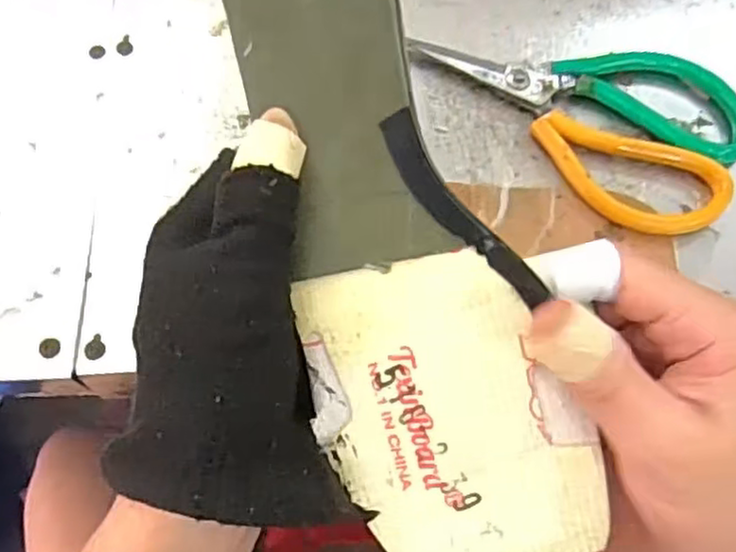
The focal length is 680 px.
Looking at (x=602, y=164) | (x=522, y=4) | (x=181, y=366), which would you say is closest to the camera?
(x=181, y=366)

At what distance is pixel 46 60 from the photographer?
38.8 centimetres

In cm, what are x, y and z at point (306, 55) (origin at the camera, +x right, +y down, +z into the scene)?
(-1.8, -6.5, 20.0)

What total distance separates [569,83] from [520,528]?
244mm

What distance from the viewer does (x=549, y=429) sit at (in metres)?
0.205

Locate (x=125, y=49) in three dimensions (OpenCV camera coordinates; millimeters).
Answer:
(-139, -130, 389)

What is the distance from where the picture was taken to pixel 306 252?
0.201 m

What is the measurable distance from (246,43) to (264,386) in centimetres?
10.1

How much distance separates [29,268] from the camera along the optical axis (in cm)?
34.5

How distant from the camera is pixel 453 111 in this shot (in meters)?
0.369

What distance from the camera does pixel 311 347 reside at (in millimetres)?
204

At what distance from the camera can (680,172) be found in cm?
35.1

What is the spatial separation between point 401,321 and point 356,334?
14 millimetres

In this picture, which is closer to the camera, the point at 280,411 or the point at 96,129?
the point at 280,411

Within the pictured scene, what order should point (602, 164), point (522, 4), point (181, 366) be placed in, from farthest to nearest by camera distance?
point (522, 4)
point (602, 164)
point (181, 366)

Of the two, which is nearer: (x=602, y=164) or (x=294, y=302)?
(x=294, y=302)

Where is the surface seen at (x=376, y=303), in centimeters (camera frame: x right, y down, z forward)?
(0.3, 0.8, 20.0)

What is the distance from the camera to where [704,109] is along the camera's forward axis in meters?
0.363

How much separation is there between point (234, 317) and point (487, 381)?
0.076m

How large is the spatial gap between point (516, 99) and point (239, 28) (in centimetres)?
20.3

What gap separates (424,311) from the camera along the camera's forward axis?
0.655 ft

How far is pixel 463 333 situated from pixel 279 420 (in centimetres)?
5.8

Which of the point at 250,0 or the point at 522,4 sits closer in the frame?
the point at 250,0
